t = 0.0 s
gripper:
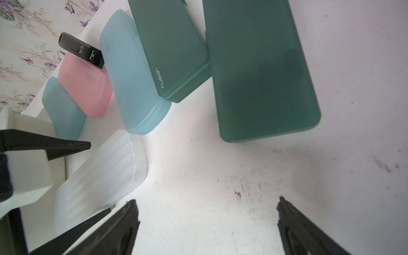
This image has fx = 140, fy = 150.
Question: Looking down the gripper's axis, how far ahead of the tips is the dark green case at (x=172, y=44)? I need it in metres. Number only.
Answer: 0.119

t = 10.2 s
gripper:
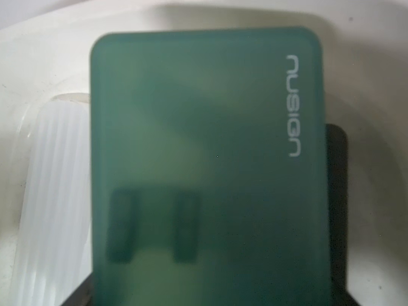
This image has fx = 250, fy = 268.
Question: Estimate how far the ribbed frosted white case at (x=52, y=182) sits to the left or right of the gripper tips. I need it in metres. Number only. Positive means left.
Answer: +0.145

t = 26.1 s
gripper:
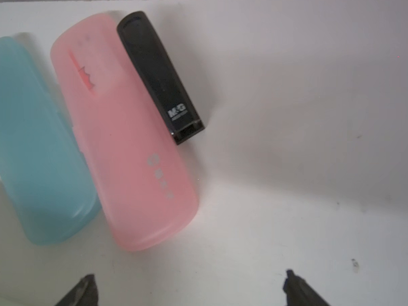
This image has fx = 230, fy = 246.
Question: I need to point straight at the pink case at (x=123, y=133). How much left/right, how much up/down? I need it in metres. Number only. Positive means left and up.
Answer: [+0.059, +0.018]

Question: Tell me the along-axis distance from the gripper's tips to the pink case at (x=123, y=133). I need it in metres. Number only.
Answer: 0.124

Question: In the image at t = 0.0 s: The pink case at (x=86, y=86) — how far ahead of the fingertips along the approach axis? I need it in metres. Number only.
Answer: 0.198

